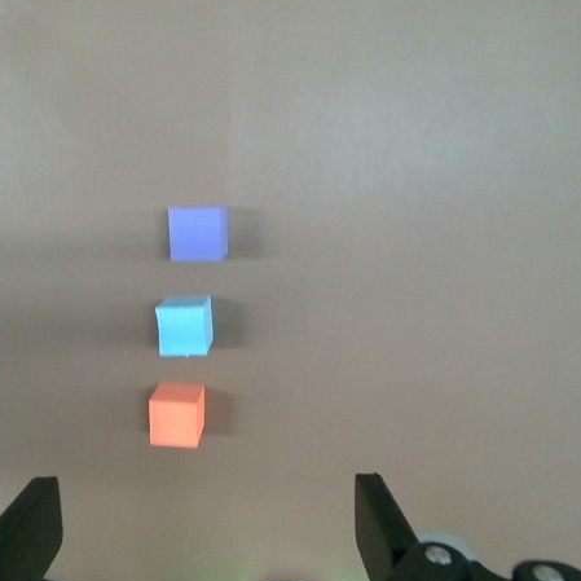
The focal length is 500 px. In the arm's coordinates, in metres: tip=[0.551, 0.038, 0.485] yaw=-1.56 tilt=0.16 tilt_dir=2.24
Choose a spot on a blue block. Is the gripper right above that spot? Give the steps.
Blue block: at (184, 317)
Where the gripper would land: (276, 267)
Offset right in the image ≈ -0.107 m
Offset up in the image ≈ -0.052 m
Image right, in the arm's axes = (cos(yaw), sin(yaw)) = (cos(-1.56), sin(-1.56)) = (0.011, -1.000)
Image up, in the arm's axes = (-sin(yaw), cos(yaw)) = (1.000, 0.011)
Move = offset right · image right + offset up · image up = -0.107 · (0.011, -1.000) + (-0.052) · (1.000, 0.011) = (-0.053, 0.106) m
Goal = tip + move = (0.551, 0.038) + (-0.053, 0.106) = (0.498, 0.144) m
Distance to move = √((-0.053)² + 0.106²) = 0.119 m
Lined up (within 0.02 m)? 0.119 ≥ 0.02, so no
